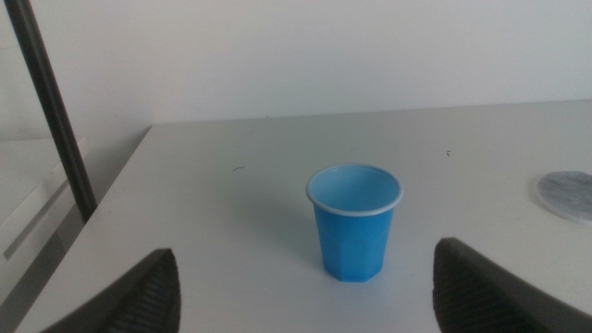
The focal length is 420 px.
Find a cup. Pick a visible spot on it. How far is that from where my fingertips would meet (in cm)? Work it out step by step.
Where the fingertips would meet: pixel (309, 275), depth ≈ 11.9 cm
Cup: pixel (354, 227), depth ≈ 30.1 cm
Forward = object depth − fingertip depth = 30.1 − 11.9 = 18.2 cm
Right of the fingertips ≈ 3.8 cm
Down from the fingertips ≈ 1.2 cm
Total distance = √(forward² + right² + down²) = √(18.2² + 3.8² + 1.2²) = 18.6 cm
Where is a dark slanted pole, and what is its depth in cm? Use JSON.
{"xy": [51, 110], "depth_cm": 40.7}
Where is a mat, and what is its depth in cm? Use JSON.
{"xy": [565, 196], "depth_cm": 42.1}
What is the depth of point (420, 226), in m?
0.40
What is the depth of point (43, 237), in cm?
48.5
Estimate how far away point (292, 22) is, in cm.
58.2
